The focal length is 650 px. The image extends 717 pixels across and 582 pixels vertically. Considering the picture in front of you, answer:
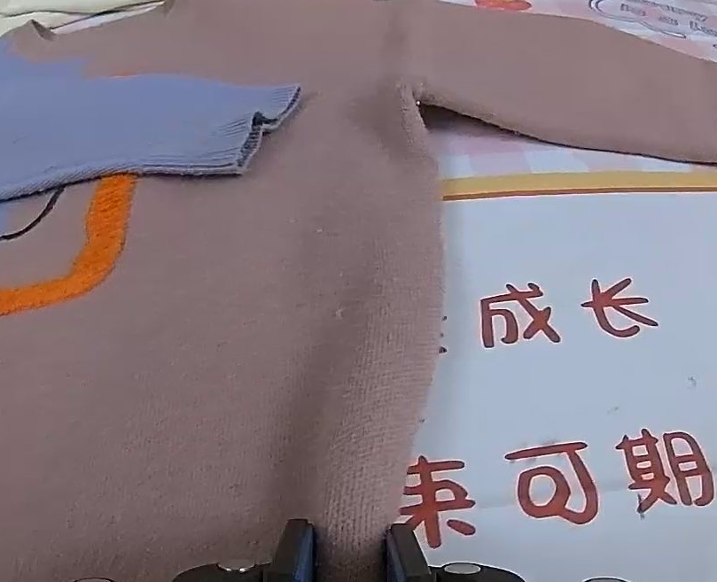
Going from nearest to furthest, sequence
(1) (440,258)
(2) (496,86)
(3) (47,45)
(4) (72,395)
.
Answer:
(4) (72,395) < (1) (440,258) < (2) (496,86) < (3) (47,45)

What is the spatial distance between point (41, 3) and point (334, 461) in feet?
1.50

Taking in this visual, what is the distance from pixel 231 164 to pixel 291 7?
17.7 centimetres

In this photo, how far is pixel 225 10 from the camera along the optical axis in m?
0.39

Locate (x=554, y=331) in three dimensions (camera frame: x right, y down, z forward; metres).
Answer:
(0.065, 0.012, 0.212)

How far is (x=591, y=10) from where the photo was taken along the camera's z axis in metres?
0.40

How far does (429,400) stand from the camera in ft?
0.64

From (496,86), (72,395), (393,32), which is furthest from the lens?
(393,32)

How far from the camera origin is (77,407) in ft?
0.64

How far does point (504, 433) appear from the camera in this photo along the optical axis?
0.19 meters

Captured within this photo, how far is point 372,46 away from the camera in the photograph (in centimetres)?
34.8

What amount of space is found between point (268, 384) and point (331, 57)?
8.41 inches

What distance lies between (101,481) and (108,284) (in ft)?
0.27

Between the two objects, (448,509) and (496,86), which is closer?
(448,509)

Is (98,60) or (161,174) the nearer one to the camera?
(161,174)

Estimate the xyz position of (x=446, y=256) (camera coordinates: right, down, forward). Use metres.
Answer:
(0.032, -0.013, 0.239)

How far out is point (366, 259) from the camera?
22.5 cm

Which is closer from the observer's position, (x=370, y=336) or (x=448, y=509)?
(x=448, y=509)

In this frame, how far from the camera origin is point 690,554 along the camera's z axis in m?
0.15

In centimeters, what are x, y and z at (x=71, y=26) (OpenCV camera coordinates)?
(-21.5, -20.9, 44.5)

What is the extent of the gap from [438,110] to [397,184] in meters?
0.08

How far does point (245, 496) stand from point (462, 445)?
63 mm

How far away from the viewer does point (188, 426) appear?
18.7cm
